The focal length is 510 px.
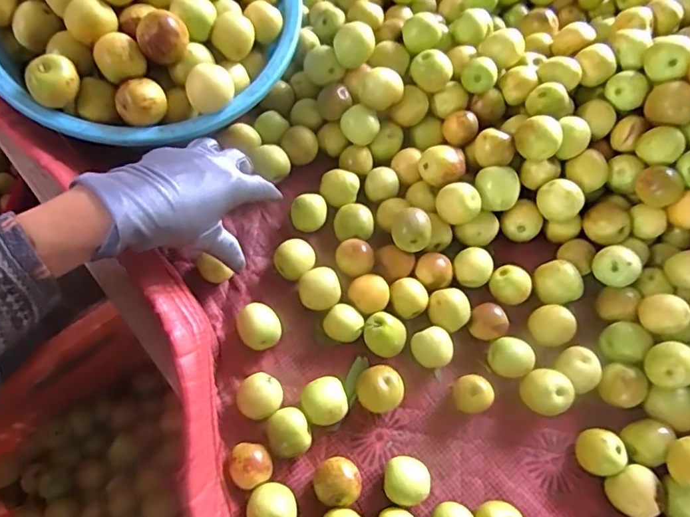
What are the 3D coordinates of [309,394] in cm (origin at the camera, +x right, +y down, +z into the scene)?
(-2.8, 10.3, 38.7)

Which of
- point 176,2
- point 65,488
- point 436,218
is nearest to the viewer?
point 176,2

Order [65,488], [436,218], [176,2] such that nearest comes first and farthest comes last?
[176,2] → [436,218] → [65,488]

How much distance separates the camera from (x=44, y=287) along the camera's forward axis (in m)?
0.300

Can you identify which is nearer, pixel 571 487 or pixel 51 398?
pixel 571 487

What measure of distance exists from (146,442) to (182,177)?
37.2 centimetres

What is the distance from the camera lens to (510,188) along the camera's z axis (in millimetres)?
443

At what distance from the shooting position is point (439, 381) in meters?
0.428

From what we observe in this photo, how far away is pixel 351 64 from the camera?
0.469 meters

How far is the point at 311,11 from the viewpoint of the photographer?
518 mm

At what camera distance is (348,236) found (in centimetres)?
44.6

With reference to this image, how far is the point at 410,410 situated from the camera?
41.6 cm

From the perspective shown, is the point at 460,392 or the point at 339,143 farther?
the point at 339,143

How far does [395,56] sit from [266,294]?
252 mm

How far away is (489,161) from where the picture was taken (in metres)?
0.457

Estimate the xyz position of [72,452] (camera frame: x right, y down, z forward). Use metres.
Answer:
(-0.303, 0.216, 0.549)

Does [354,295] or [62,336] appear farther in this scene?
[62,336]

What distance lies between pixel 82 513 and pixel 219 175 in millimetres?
435

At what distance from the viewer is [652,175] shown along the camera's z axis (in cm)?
44.2

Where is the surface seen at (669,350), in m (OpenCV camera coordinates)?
(0.243, 0.069, 0.407)

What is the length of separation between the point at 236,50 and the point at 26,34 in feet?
0.549

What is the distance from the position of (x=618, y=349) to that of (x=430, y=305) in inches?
6.07

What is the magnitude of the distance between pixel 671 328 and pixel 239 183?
1.146ft
